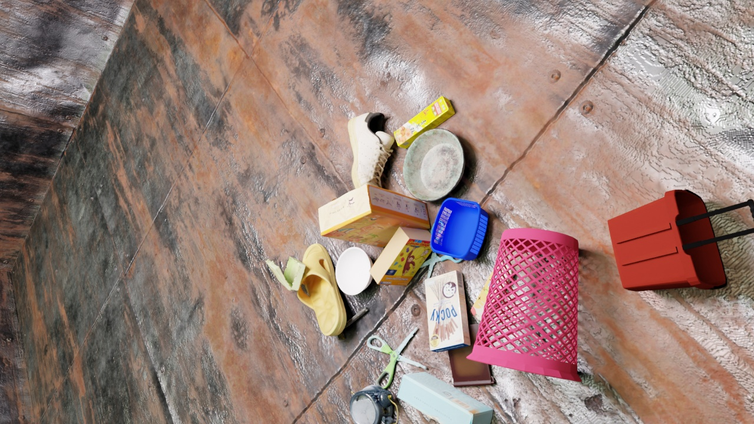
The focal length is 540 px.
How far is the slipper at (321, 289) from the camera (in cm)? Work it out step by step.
Edge pixels: (310, 245), (336, 336)
Actual size across the view: about 22.8 cm
Apparent size = sqrt((336 - 310)^2 + (336 - 245)^2) = 95 px
Depth = focal length * actual size / apparent size = 540 * 22.8 / 95 = 129.6 cm
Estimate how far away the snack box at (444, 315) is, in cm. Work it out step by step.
Edge pixels: (442, 273), (452, 349)
Actual size across the view: about 15.2 cm
Apparent size = sqrt((452 - 442)^2 + (349 - 273)^2) = 77 px
Depth = focal length * actual size / apparent size = 540 * 15.2 / 77 = 106.6 cm
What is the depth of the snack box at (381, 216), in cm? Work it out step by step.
Edge pixels: (320, 207), (430, 227)
Actual size across the view: about 23.8 cm
Apparent size = sqrt((430 - 320)^2 + (227 - 207)^2) = 112 px
Depth = focal length * actual size / apparent size = 540 * 23.8 / 112 = 114.8 cm
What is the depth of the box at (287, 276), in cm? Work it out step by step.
Edge pixels: (267, 266), (305, 266)
Actual size across the view: about 9.5 cm
Apparent size = 305 - 267 = 38 px
Depth = focal length * actual size / apparent size = 540 * 9.5 / 38 = 135.0 cm
